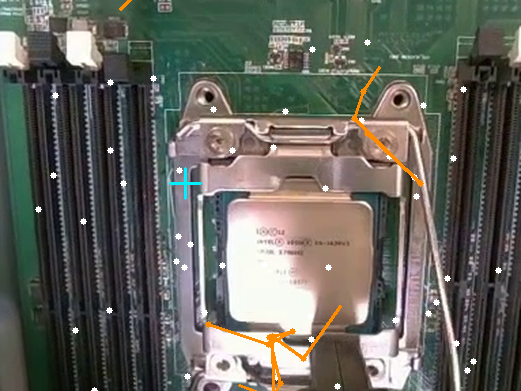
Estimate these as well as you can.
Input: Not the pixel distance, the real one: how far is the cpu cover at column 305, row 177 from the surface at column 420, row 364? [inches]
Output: Roughly 2.8 in
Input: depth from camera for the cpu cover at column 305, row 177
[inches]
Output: Roughly 6.0 in
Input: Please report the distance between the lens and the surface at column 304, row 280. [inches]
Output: Roughly 6.2 in
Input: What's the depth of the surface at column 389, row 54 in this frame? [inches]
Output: Roughly 5.9 in
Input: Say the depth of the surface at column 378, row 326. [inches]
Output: Roughly 6.3 in
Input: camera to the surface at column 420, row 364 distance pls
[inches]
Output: Roughly 6.5 in
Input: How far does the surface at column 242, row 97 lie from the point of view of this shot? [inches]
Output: Roughly 6.1 in
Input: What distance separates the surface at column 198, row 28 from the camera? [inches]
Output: Roughly 6.0 in
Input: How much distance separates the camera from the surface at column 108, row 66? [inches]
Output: Roughly 5.5 in
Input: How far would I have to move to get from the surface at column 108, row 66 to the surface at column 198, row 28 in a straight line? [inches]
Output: Roughly 1.2 in
